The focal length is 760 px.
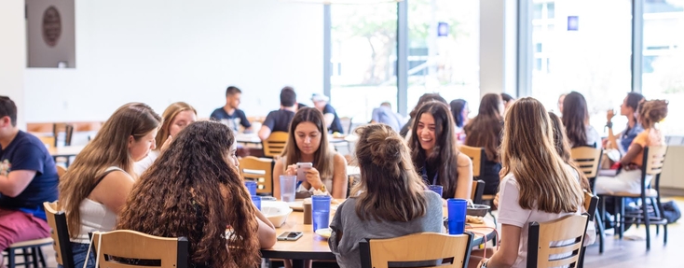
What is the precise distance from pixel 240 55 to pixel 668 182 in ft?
19.8

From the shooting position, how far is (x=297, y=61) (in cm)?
1183

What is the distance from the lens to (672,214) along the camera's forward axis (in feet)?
22.2

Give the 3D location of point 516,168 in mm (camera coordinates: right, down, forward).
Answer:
(656, 129, 2846)

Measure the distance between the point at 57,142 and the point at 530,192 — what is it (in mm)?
7256

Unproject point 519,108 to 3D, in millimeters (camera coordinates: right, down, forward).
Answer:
(681, -96, 2906)

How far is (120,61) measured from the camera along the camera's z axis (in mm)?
9735

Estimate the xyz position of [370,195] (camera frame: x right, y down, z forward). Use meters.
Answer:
(0.10, 0.21, 2.57)

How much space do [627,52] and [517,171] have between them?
23.0 feet

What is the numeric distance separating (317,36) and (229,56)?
169cm

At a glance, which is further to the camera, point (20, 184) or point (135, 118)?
point (20, 184)

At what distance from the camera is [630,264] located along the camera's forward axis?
5410 mm

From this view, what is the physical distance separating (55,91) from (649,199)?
266 inches

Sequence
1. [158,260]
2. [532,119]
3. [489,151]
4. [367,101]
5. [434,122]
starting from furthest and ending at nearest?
[367,101], [489,151], [434,122], [532,119], [158,260]

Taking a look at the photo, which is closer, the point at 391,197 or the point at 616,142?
the point at 391,197

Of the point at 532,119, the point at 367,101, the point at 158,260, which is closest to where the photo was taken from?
the point at 158,260

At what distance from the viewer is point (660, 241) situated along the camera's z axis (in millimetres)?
6249

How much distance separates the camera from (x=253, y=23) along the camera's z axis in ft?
37.2

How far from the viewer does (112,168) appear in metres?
2.93

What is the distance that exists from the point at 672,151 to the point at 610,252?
356 cm

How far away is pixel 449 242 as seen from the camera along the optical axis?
243 centimetres

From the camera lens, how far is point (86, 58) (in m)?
9.42

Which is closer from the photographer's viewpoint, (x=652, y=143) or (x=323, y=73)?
(x=652, y=143)
